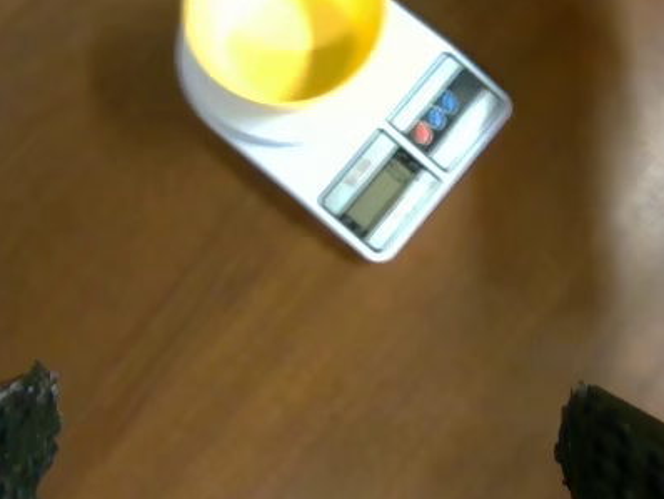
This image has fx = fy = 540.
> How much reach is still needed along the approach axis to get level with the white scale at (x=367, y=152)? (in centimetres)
About 28.0 centimetres.
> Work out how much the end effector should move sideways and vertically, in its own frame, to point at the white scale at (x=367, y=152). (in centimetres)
Right: 3.4 centimetres, then down: 5.0 centimetres.
